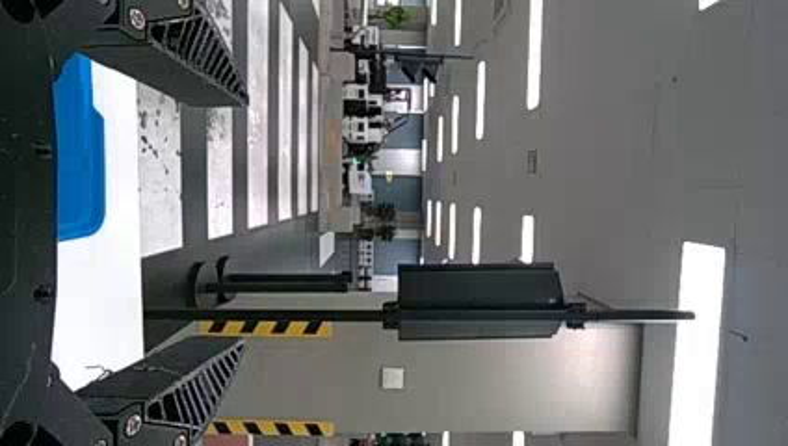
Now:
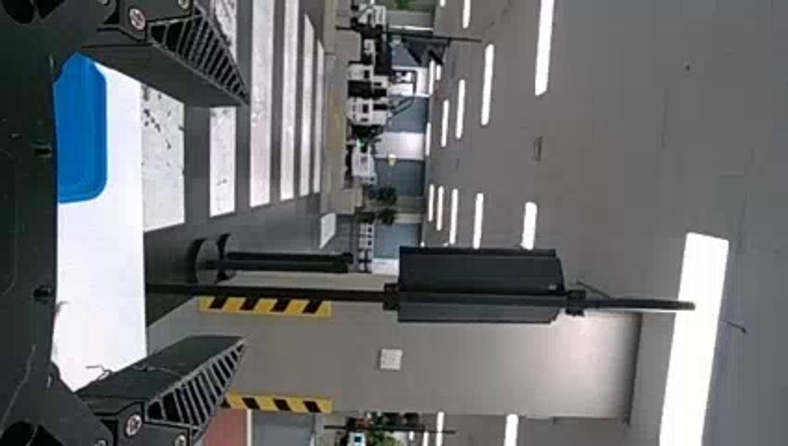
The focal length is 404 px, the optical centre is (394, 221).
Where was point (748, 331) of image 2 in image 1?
[749, 339]
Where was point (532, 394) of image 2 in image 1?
[537, 410]
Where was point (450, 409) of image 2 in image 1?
[456, 428]
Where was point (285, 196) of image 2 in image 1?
[283, 216]
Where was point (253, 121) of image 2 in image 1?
[250, 143]
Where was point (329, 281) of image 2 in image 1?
[329, 301]
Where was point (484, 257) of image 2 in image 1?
[482, 272]
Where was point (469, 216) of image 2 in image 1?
[467, 231]
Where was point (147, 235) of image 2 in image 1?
[145, 260]
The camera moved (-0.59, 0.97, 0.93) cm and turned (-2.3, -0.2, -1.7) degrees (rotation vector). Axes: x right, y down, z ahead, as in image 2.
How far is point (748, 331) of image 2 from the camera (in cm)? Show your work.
In image 1: (749, 339)
Lens distortion: small
Corrected for the turn = (749, 339) rotated by (2.3, 0.2, 1.7) degrees = (744, 332)
Parallax in x = 744 - 748 = -4 px, too small to triangulate
Estimated depth ≈ 172.4 cm
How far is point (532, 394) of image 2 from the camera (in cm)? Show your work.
In image 1: (537, 410)
Lens distortion: small
Corrected for the turn = (537, 410) rotated by (2.3, 0.2, 1.7) degrees = (531, 395)
Parallax in x = 531 - 532 = -1 px, too small to triangulate
Estimated depth ≈ 252.0 cm
